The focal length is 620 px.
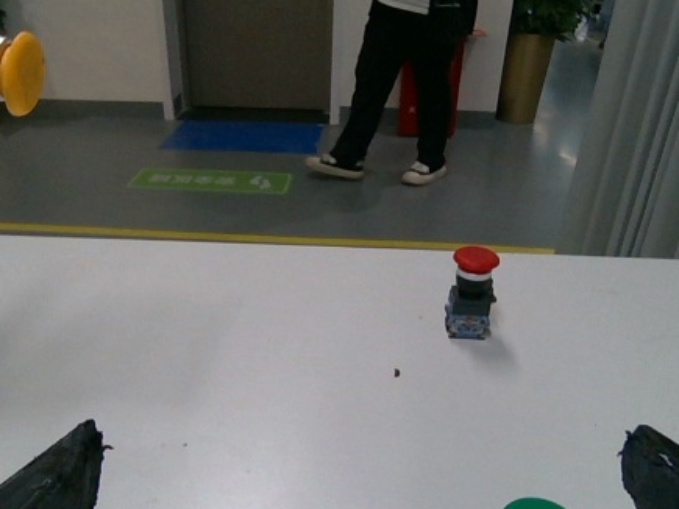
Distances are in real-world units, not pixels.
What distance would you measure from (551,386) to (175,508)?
296 mm

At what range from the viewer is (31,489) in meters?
0.075

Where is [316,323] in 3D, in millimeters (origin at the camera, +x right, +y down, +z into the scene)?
(-21, 62, 552)

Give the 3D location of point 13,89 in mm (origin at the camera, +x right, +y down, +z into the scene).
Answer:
(-175, -88, 328)

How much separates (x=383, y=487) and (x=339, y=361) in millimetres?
135

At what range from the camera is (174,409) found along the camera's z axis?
0.445 meters

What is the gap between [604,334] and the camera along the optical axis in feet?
1.817

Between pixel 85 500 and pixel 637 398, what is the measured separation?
47.7 cm

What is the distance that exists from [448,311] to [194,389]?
22.6 cm

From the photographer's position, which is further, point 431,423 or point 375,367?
point 375,367

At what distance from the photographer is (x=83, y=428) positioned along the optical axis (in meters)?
0.091

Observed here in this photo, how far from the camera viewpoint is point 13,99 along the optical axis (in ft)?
1.088

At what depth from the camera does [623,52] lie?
4.584 ft

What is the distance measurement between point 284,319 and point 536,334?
22.1cm

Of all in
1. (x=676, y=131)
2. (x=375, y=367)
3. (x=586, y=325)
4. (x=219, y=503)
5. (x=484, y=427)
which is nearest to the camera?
(x=219, y=503)

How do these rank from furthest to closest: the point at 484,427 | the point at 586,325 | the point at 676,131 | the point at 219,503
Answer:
the point at 676,131 → the point at 586,325 → the point at 484,427 → the point at 219,503

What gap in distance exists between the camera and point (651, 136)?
1.333 meters

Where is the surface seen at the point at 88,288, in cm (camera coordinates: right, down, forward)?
(-24.9, 3.3, 59.8)

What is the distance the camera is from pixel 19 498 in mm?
73

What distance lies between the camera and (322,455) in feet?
1.345

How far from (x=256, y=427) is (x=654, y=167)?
120.9 cm

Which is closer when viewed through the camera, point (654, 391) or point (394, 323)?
point (654, 391)

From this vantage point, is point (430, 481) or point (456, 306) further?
point (456, 306)
